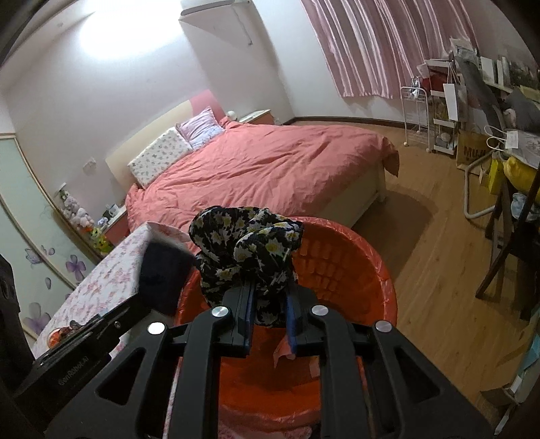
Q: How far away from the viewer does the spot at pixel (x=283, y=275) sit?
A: 0.097 meters
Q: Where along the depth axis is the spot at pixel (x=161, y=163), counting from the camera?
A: 1.840 meters
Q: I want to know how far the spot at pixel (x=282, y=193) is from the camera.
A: 0.783 meters
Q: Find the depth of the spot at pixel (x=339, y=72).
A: 1.802 meters
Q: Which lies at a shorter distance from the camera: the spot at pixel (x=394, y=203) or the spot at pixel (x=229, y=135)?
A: the spot at pixel (x=394, y=203)
